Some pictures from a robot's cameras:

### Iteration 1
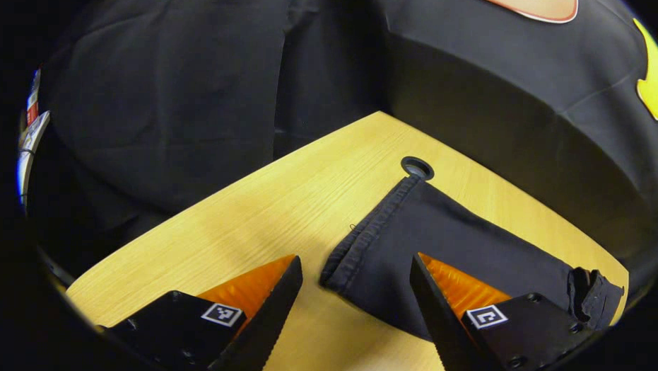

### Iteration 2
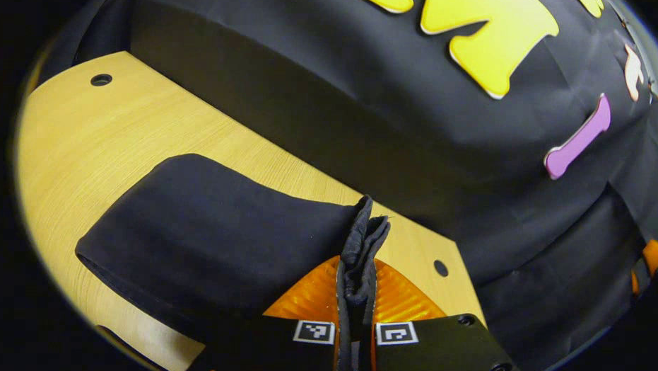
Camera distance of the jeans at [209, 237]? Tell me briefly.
It's about 15.5 centimetres away.

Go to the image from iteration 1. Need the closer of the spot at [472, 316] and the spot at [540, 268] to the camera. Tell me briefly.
Closer: the spot at [472, 316]

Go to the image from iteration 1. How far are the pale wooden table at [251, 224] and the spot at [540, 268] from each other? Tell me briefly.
roughly 33.4 centimetres

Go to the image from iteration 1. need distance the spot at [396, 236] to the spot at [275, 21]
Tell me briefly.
~48.7 centimetres

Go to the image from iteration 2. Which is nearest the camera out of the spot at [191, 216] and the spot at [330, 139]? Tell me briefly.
Pretty sure it's the spot at [191, 216].

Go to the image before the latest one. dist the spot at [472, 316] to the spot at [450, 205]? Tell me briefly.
Around 19.8 centimetres, point to point.

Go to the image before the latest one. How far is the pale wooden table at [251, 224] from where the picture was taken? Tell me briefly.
Approximately 18.7 centimetres.

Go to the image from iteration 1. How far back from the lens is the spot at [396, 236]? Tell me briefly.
Estimated at 19.1 centimetres.

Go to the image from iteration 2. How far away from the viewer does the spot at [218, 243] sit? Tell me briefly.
The depth is 15.5 centimetres.

